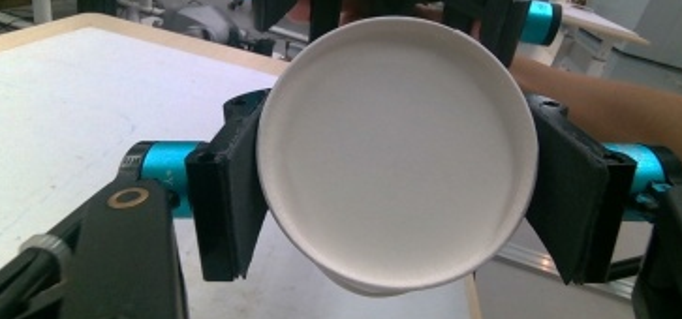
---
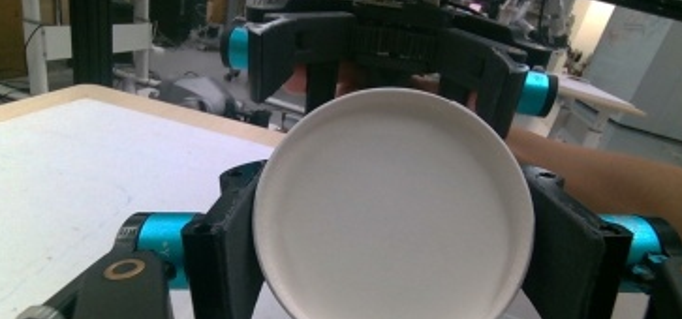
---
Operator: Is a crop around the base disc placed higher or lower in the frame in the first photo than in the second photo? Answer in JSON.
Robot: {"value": "higher"}
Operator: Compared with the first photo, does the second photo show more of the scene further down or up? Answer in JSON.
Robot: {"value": "up"}
